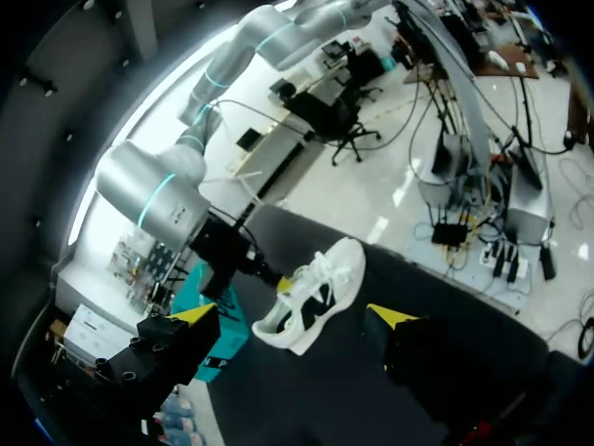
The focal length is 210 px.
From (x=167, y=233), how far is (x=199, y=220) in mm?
50

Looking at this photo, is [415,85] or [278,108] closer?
[415,85]

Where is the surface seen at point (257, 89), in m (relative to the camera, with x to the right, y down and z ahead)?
(-0.638, -2.238, 2.880)

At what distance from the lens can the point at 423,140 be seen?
154.3 centimetres

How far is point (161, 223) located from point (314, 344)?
1.234ft

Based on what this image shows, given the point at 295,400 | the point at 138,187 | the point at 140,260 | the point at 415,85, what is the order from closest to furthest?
the point at 138,187 < the point at 295,400 < the point at 415,85 < the point at 140,260

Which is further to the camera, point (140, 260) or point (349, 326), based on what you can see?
point (140, 260)

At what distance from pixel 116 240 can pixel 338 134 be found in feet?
11.878

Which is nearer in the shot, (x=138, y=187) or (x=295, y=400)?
(x=138, y=187)

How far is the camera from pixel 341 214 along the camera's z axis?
1.828 meters

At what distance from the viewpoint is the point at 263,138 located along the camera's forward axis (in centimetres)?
263.7

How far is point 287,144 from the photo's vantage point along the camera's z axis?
3423 millimetres

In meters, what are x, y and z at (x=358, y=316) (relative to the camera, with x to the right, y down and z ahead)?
(0.122, 0.183, 0.363)

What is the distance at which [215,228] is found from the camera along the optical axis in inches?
11.20

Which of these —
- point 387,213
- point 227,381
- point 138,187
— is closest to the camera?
point 138,187

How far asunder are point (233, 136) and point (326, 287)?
10.256 feet

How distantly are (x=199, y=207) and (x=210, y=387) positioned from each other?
658mm

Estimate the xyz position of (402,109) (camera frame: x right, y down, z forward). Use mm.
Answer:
(1300, -1402, 2025)

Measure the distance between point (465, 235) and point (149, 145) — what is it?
367.4 centimetres

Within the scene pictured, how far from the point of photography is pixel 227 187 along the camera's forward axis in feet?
10.121

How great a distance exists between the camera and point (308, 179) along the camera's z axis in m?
2.661

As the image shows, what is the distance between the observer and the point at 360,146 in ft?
7.236

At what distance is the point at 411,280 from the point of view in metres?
0.330
